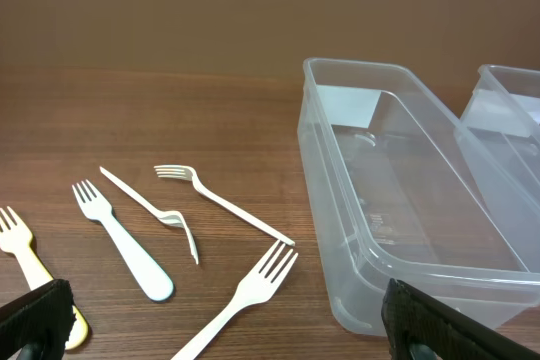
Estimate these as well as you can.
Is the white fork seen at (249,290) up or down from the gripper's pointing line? down
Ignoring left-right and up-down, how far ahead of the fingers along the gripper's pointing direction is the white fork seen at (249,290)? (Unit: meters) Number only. 0.127
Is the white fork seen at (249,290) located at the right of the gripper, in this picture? Yep.
